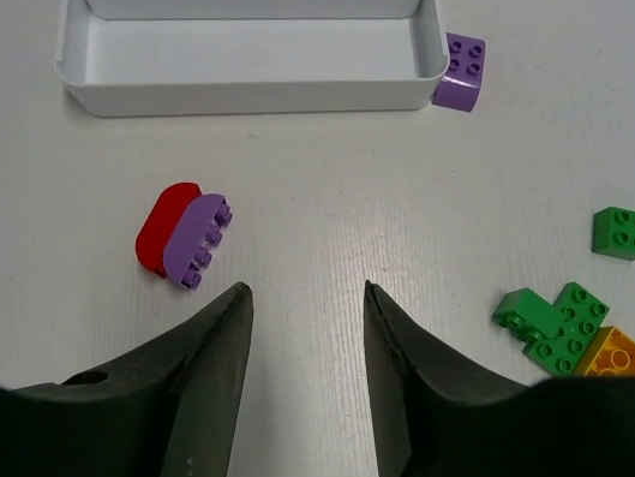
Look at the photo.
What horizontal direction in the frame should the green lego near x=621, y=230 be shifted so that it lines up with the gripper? left
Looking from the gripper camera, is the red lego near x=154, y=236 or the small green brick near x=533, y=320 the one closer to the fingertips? the red lego
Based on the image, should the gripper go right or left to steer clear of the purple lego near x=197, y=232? right
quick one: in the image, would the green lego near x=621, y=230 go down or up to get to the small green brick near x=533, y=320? down
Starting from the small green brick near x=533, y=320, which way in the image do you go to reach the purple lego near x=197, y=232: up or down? up
